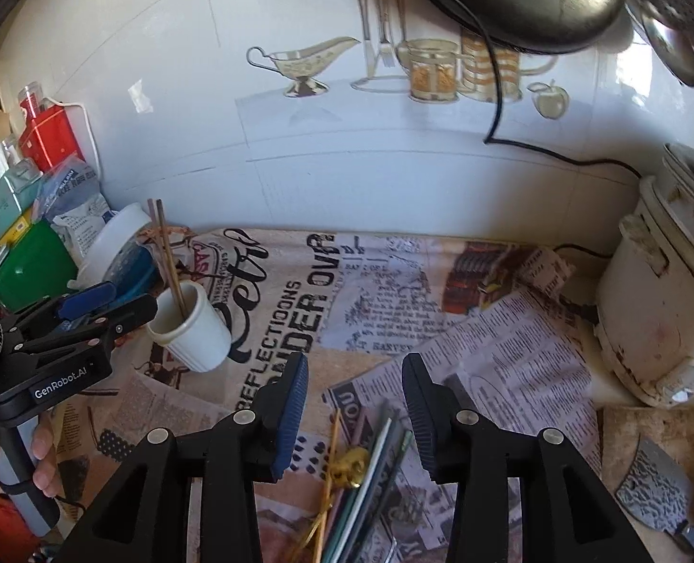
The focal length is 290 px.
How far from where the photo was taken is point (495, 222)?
0.363m

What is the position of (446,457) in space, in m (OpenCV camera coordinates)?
(0.024, 0.043, 0.060)

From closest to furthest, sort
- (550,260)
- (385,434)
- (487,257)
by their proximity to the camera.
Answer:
1. (385,434)
2. (550,260)
3. (487,257)

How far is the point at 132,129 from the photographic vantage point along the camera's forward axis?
346mm

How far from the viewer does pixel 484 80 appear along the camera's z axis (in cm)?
23.4

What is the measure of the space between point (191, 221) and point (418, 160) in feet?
1.336

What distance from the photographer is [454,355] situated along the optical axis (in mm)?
321

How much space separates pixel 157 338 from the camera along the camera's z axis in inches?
11.15

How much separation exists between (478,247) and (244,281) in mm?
357

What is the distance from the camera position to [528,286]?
37.4cm

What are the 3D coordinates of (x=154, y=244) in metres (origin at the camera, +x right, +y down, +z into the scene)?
(-0.336, -0.066, 0.431)

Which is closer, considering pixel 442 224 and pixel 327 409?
pixel 327 409

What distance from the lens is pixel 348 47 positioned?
0.241 meters

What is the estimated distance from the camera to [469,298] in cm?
37.6

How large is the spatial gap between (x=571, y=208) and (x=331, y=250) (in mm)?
364

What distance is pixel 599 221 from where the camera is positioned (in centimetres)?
30.1

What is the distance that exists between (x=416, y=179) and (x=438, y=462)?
344 millimetres

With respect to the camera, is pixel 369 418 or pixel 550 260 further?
pixel 550 260

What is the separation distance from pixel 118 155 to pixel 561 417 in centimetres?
78.9

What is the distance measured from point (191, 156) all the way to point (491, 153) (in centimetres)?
42.3

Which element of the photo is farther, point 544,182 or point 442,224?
point 442,224

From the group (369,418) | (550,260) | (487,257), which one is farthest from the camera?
(487,257)

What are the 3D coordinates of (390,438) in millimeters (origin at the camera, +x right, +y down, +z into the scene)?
(43, 159, 267)
